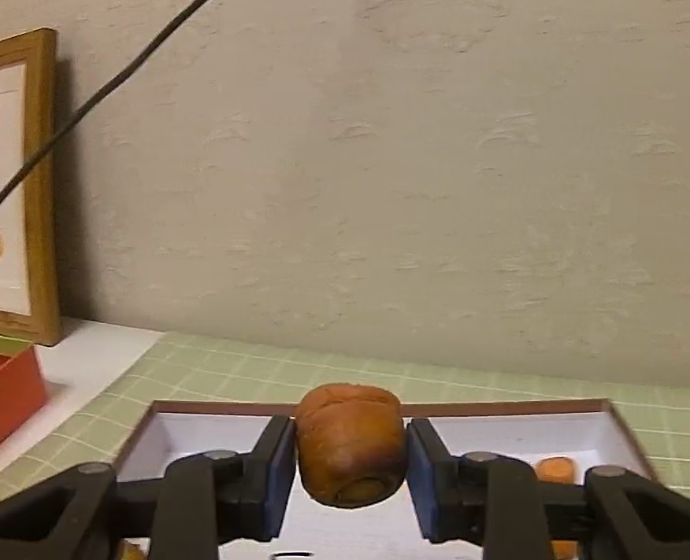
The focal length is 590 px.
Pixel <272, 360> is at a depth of 54.8 cm.
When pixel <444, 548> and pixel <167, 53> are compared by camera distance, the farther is pixel <167, 53>.
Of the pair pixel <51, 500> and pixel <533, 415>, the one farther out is pixel <533, 415>.
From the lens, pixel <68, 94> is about 59.1 cm away.
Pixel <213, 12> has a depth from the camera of 51.2 cm.
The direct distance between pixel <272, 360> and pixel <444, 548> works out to 27.3 cm.
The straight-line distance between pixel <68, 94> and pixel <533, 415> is 57.5 cm.
